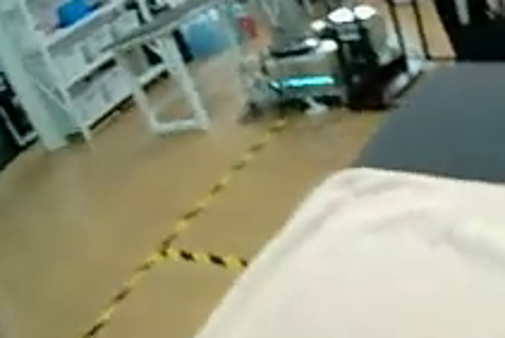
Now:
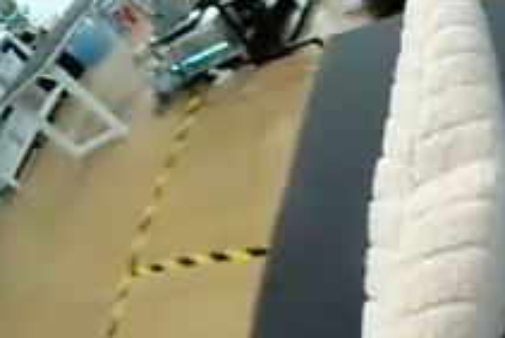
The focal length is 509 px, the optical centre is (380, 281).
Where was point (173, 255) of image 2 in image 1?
[206, 249]
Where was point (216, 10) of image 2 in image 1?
[334, 45]
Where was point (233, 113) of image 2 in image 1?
[310, 145]
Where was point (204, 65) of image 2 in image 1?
[303, 93]
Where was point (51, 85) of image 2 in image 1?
[156, 60]
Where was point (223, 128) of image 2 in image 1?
[296, 155]
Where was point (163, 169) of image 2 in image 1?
[228, 171]
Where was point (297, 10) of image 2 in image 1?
[407, 75]
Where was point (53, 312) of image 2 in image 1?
[73, 260]
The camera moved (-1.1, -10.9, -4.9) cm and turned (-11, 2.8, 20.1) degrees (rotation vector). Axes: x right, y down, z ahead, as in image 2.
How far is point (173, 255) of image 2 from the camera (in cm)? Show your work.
Match in image 1: (206, 249)
Lens distortion: too large to triangulate
Depth by eye ≈ 180.9 cm
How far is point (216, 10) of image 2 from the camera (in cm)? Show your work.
Match in image 1: (334, 45)
Lens distortion: too large to triangulate
Depth by eye ≈ 201.0 cm
